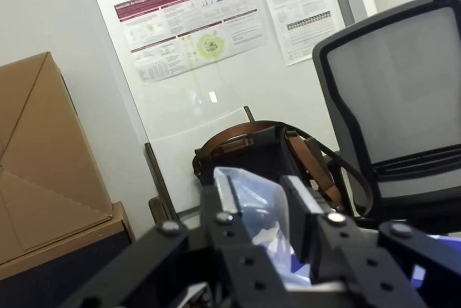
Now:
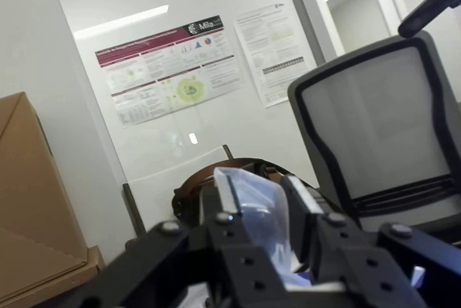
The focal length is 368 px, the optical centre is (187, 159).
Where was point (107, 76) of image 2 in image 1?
[127, 31]
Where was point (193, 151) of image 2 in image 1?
[213, 111]
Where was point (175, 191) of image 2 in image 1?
[195, 151]
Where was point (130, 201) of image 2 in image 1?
[152, 161]
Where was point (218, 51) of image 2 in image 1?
[241, 5]
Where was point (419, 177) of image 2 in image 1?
[442, 142]
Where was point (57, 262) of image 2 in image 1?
[85, 215]
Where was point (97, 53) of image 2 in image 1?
[116, 7]
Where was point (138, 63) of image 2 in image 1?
[158, 17]
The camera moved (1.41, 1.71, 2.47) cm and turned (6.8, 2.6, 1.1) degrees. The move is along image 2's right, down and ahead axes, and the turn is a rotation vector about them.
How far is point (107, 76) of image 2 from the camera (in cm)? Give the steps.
Same point in image 1: (127, 31)
Lens distortion: small
Corrected for the turn = (127, 31) rotated by (-6.8, -2.6, -1.1) degrees = (110, 79)
Parallax in x = 110 − 107 = 3 px, too small to triangulate
Depth ≈ 263.6 cm
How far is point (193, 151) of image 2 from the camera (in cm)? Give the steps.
Same point in image 1: (213, 111)
Lens distortion: small
Corrected for the turn = (213, 111) rotated by (-6.8, -2.6, -1.1) degrees = (196, 155)
Parallax in y = 155 − 151 = 4 px, too small to triangulate
Depth ≈ 270.0 cm
